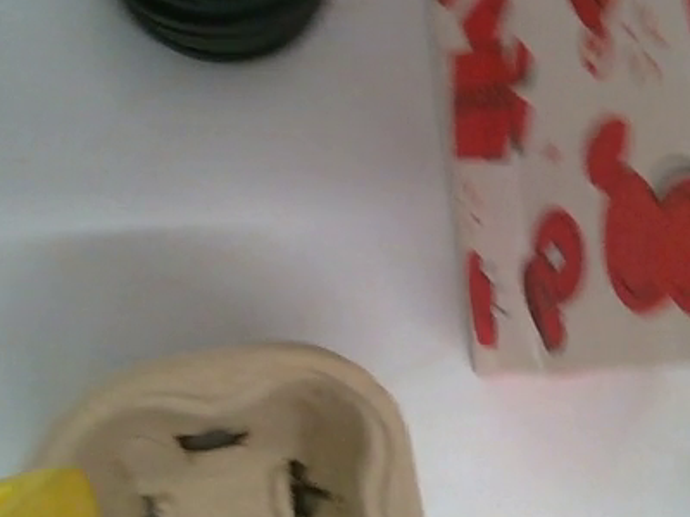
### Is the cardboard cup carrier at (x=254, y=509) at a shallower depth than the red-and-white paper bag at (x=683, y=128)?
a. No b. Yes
a

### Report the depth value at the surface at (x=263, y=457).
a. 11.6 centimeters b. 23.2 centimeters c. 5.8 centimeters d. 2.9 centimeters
b

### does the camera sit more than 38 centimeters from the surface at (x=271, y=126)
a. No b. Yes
a

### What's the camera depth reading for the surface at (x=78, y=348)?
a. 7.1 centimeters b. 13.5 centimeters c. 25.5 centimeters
c

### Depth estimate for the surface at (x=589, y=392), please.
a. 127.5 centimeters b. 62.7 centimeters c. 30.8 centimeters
c

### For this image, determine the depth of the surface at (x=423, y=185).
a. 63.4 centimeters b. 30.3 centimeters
b

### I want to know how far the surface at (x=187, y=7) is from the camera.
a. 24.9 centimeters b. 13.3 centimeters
a

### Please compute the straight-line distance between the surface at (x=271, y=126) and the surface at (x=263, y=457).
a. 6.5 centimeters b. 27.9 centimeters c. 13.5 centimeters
c

